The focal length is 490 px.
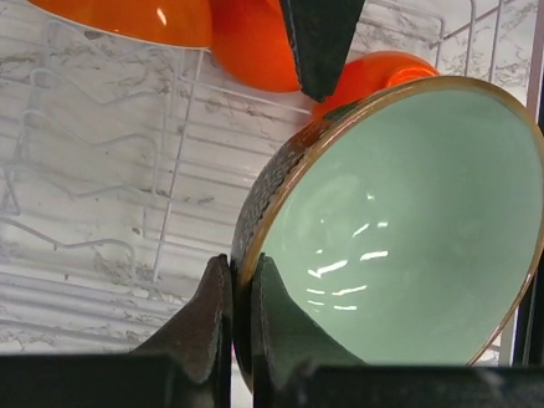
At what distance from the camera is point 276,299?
0.107 metres

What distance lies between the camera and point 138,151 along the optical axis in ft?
1.205

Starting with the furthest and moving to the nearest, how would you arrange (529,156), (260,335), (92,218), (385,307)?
(92,218) → (385,307) → (529,156) → (260,335)

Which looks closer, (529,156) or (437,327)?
(529,156)

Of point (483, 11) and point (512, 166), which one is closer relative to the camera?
point (512, 166)

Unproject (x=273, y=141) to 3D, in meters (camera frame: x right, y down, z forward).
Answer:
(0.001, -0.050, 0.390)

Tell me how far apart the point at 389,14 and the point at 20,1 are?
0.300m

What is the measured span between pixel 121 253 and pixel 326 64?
0.773ft

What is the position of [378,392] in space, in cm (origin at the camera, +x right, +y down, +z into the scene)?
(0.7, 1.3, 3.4)

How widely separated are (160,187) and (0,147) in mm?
120

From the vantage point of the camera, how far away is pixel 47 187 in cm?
35.1

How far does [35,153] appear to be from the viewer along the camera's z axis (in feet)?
1.154

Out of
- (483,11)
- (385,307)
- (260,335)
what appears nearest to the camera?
(260,335)

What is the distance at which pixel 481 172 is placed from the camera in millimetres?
167

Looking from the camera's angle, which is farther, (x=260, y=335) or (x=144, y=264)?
(x=144, y=264)

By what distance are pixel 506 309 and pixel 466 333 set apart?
17mm

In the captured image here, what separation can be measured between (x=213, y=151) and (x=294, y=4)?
22.1cm

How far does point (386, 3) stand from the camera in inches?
16.73

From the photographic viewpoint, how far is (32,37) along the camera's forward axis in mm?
360

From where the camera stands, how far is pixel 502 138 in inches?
6.11

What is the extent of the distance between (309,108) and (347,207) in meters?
0.241

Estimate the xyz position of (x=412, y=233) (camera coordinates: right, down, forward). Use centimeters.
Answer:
(5.1, 1.1, 18.0)

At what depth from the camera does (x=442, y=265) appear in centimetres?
18.2
